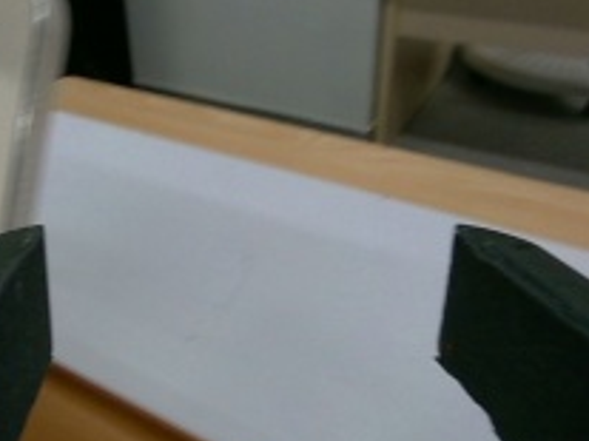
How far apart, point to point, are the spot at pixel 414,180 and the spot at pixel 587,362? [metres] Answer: 0.404 metres
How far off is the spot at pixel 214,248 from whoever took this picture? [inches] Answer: 14.7 inches
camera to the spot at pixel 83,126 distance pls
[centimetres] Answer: 50.1 centimetres
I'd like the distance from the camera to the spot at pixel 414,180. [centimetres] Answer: 47.0 centimetres
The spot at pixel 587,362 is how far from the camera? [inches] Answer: 2.8 inches
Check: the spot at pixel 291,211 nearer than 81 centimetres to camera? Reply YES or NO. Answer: YES
